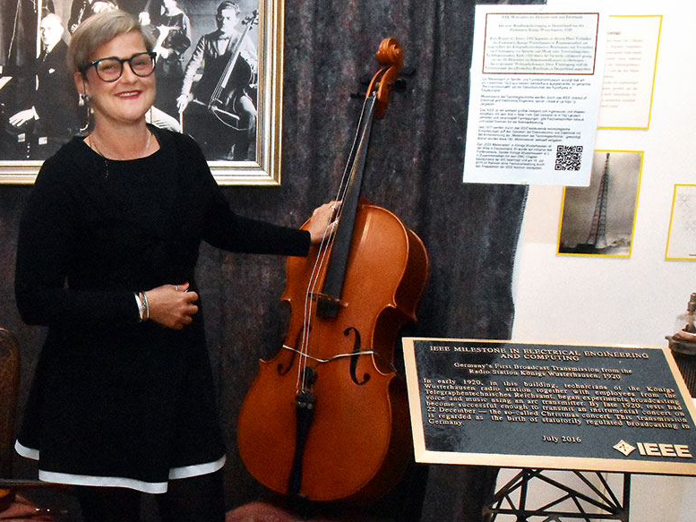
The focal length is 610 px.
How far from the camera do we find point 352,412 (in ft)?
5.22

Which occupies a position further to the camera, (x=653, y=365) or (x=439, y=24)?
(x=439, y=24)

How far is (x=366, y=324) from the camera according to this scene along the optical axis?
163 cm

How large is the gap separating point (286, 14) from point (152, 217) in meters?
0.88

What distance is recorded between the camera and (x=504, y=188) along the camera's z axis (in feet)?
6.25

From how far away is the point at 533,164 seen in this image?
186cm

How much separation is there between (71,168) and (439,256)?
113 centimetres

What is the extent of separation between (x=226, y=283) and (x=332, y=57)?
0.83m

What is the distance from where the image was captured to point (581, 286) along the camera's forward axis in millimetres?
1949

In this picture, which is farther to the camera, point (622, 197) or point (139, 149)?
point (622, 197)

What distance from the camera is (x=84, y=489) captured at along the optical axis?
1.57 metres

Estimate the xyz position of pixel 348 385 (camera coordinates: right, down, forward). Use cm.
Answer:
(0, 33, 161)

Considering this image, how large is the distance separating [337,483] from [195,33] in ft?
4.72

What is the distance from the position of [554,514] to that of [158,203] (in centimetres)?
119

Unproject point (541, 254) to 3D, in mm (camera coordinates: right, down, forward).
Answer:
(616, -20, 1945)

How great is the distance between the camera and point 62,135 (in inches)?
80.0

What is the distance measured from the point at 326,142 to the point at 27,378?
53.2 inches

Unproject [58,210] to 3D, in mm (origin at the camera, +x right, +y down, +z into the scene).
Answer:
(-659, -114, 1388)

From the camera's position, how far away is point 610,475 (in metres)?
2.02

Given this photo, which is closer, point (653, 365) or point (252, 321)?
point (653, 365)

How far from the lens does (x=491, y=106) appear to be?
1856 millimetres
